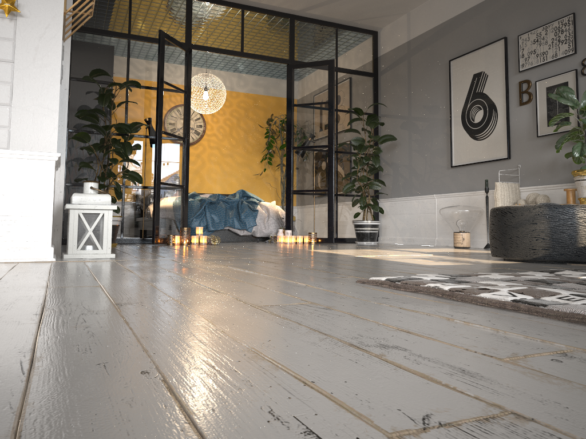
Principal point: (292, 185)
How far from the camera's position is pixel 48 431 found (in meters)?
0.47

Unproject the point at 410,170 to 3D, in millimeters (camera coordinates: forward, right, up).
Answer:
(6410, 1482, 181)

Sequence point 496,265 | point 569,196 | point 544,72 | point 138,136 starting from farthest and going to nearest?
point 138,136 > point 544,72 > point 569,196 > point 496,265

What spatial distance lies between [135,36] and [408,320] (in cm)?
551

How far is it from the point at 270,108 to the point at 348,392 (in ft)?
29.3

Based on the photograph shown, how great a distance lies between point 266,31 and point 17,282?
5339 mm

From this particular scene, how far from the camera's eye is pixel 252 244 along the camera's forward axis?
5889 mm

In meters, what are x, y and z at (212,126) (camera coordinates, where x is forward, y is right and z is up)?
(8.85, -1.42, 1.03)

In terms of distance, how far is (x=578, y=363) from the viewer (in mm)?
739

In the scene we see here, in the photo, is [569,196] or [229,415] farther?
[569,196]

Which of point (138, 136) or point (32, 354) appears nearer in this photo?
point (32, 354)

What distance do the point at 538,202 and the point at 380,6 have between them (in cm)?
327

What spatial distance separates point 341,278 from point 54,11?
7.26 ft

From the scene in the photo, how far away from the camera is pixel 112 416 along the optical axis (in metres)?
0.51

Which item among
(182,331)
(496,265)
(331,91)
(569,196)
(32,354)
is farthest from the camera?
(331,91)

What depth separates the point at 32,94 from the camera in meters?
2.77

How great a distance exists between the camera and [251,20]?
642 centimetres

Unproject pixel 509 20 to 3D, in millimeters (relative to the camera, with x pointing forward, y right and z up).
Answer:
(5065, 2167, 1649)

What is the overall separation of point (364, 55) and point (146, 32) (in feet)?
9.76

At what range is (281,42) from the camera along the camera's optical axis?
657 cm

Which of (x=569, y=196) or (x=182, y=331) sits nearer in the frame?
(x=182, y=331)

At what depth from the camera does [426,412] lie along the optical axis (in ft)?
1.76

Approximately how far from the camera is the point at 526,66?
15.8 ft
